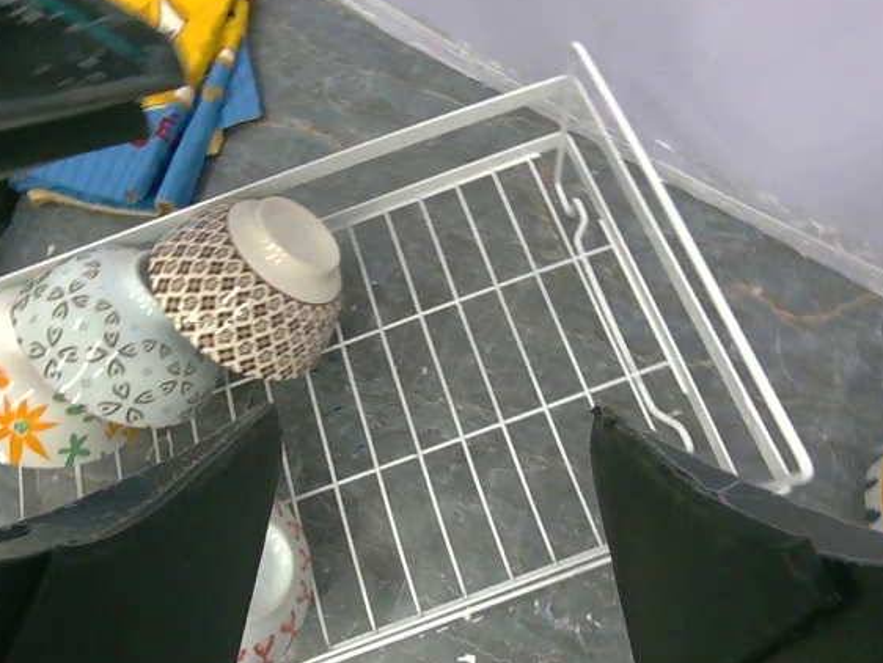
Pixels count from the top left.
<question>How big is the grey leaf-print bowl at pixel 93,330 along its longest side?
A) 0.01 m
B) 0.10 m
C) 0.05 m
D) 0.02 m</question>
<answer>B</answer>
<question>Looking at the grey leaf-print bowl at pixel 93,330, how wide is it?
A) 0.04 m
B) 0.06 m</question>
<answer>B</answer>
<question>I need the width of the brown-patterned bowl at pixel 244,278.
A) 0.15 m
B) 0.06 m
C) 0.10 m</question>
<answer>C</answer>
